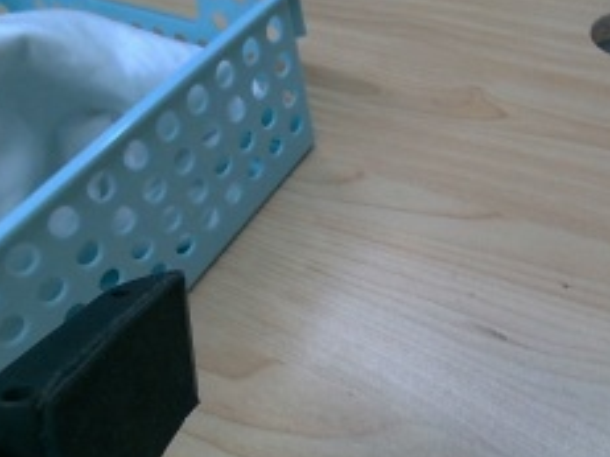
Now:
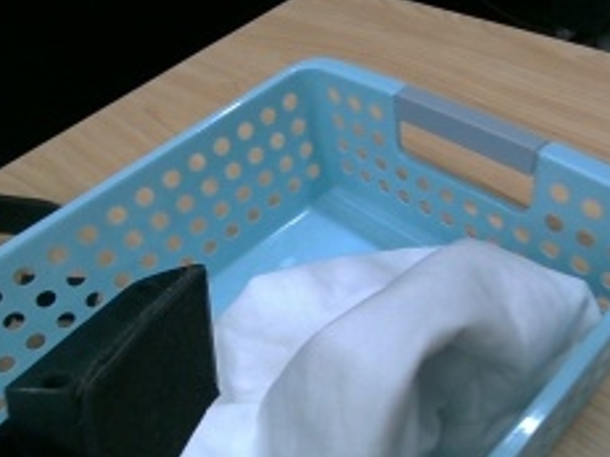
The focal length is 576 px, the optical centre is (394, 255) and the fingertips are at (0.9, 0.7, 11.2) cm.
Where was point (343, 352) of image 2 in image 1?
out of view
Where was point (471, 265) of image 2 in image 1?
[76, 19]
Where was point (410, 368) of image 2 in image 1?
out of view
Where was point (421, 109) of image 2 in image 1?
out of view
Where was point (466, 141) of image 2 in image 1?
out of view
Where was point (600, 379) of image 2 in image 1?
[294, 163]
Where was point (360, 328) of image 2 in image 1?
out of view
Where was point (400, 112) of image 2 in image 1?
out of view
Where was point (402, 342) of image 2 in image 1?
out of view
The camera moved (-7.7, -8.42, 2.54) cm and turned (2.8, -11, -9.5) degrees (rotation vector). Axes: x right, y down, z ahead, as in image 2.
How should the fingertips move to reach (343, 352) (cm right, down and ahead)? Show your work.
Same point in image 1: out of view, so can't triangulate
Depth by eye ≈ 14.6 cm
Right of the camera = (x − centre x) × depth ÷ focal length = (343 − 394) × 14.6 ÷ 576 = -1.3 cm
Down from the camera = (y − centre y) × depth ÷ focal length = (352 − 255) × 14.6 ÷ 576 = 2.5 cm
From the fingertips = (right, down, depth) − fingertips = (-1.3, 2.5, 14.6) − (0.9, 0.7, 11.2) = (-2.2, 1.8, 3.4) cm
Between the fingers? no
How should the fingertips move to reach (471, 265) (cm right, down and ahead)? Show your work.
Same point in image 1: (76, 19)
Lens distortion: small
Corrected for the turn = (76, 19) rotated by (-2.8, 11, 9.5) degrees = (248, 31)
Parallax in y = 31 − 265 = -234 px
Pixels from centre = 31 − 255 = -224 px
Depth = (focal length × move down − pixels from centre × move ahead) ÷ parallax = (576 × (-8.42) − (-224) × 2.54) ÷ (-234) = (-4849.92 − (-568.96)) ÷ (-234) = -4280.96 ÷ (-234) = 18.3 cm
Right of the camera = (x − centre x) × depth ÷ focal length = (471 − 394) × 18.3 ÷ 576 = 2.4 cm
Down from the camera = (y − centre y) × depth ÷ focal length = (265 − 255) × 18.3 ÷ 576 = 0.3 cm
From the fingertips = (right, down, depth) − fingertips = (2.4, 0.3, 18.3) − (0.9, 0.7, 11.2) = (1.5, -0.4, 7.1) cm
Between the fingers? no
